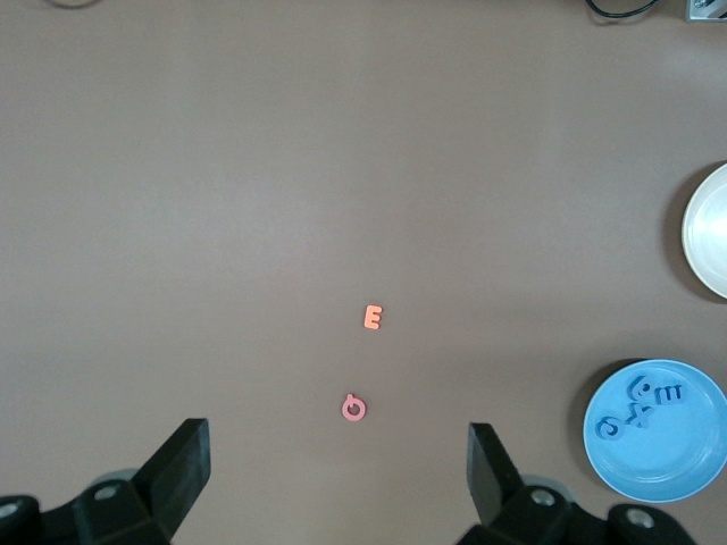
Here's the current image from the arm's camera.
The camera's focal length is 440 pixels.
- What distance separates the surface at [242, 426] from the camera? Answer in a sentence.
- Looking through the camera, the surface at [242, 426] is about 63.8 cm away.
- Is the surface at [335, 427] less than 30 cm away from where the picture was taken?
- no
- Checking: how far is the surface at [234, 21] from the surface at [275, 237]? Answer in a sentence.
- The 3D distance between the surface at [234, 21] and the surface at [275, 237] comes to 31.0 cm.
- Estimate the camera's range to the surface at [688, 520]. Answer in a sentence.
- The distance between the lens and the surface at [688, 520] is 61.9 cm.
- What's the distance to the surface at [82, 218] from the camera position? Answer in a sentence.
- From the lens, the surface at [82, 218] is about 63.4 cm away.
- How far does the surface at [234, 21] lie from the point of view of this shot? Answer in a sentence.
- The camera's distance to the surface at [234, 21] comes out to 61.4 cm.
